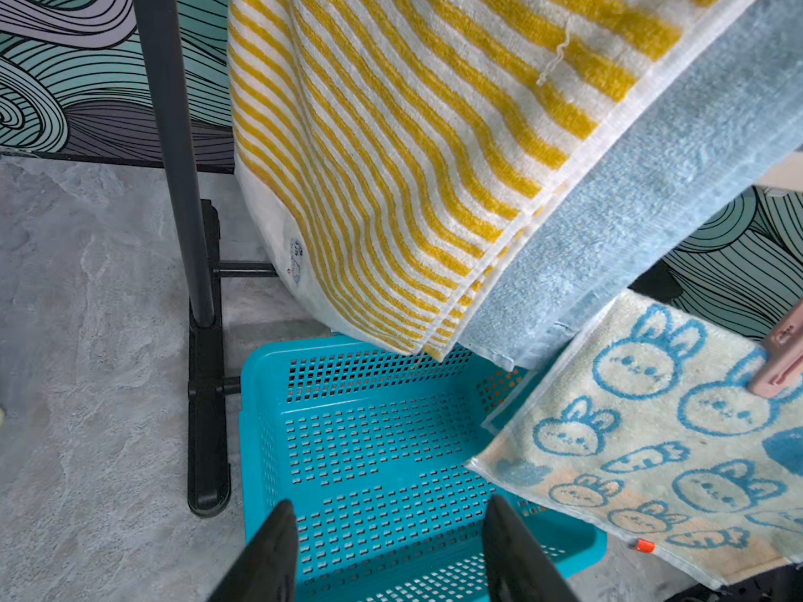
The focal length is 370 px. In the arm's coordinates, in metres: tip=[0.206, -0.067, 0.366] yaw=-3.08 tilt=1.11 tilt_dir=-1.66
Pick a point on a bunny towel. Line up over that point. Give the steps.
Bunny towel: at (643, 444)
Spot straight below the gripper: (285, 564)
Offset right in the image ~ 0.226 m
Offset up in the image ~ 0.062 m
Image right, in the arm's axes = (cos(yaw), sin(yaw)) = (cos(-3.08), sin(-3.08)) = (-0.998, -0.062)
Image up, in the arm's axes = (-sin(yaw), cos(yaw)) = (0.062, -0.998)
Move = offset right * image right + offset up * image up = 0.226 * (-0.998, -0.062) + 0.062 * (0.062, -0.998) = (-0.222, -0.076) m
Goal = tip + move = (0.206, -0.067) + (-0.222, -0.076) = (-0.016, -0.143) m
Length of the move = sqrt((-0.222)**2 + (-0.076)**2) = 0.235 m
Lined up to begin with (within 0.02 m)? 0.235 >= 0.02, so no
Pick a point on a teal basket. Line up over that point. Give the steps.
Teal basket: at (362, 434)
Spot straight below the gripper: (285, 564)
Offset right in the image ~ 0.073 m
Offset up in the image ~ 0.128 m
Image right, in the arm's axes = (cos(yaw), sin(yaw)) = (cos(-3.08), sin(-3.08)) = (-0.998, -0.062)
Image up, in the arm's axes = (-sin(yaw), cos(yaw)) = (0.062, -0.998)
Move = offset right * image right + offset up * image up = 0.073 * (-0.998, -0.062) + 0.128 * (0.062, -0.998) = (-0.065, -0.132) m
Goal = tip + move = (0.206, -0.067) + (-0.065, -0.132) = (0.141, -0.199) m
Length of the move = sqrt((-0.065)**2 + (-0.132)**2) = 0.147 m
Lined up to begin with (within 0.02 m)? 0.147 >= 0.02, so no
